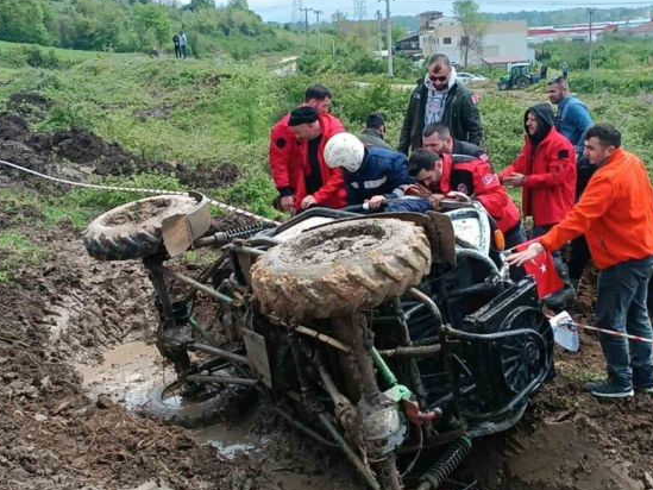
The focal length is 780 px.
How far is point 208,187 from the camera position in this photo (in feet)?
40.4

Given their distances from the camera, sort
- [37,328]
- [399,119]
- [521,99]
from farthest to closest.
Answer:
[521,99] > [399,119] > [37,328]

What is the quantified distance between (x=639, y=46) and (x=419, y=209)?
71.5 metres

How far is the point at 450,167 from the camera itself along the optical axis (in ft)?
19.1

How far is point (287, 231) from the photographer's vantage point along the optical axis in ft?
15.7

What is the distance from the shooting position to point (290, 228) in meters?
4.80

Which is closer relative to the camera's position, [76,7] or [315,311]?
[315,311]

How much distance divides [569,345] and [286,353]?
221cm

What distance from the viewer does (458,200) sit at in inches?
200

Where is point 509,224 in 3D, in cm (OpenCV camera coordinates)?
(140, -16, 593)

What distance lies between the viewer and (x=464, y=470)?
4786 mm

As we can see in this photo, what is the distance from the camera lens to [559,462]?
4559 mm

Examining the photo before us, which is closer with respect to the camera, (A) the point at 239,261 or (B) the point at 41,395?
(A) the point at 239,261

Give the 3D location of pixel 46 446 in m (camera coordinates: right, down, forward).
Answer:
(-1.64, 1.18, 4.60)

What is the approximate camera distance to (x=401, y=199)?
5007mm

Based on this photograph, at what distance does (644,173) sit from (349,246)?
236cm

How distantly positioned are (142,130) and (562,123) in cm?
1357

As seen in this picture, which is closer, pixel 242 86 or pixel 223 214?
pixel 223 214

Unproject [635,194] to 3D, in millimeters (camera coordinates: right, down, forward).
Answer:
(1936, -317, 4828)

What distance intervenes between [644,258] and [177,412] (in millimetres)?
3287

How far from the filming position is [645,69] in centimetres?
4485

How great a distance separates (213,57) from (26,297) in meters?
44.1

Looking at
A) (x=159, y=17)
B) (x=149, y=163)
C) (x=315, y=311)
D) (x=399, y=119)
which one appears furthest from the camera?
(x=159, y=17)
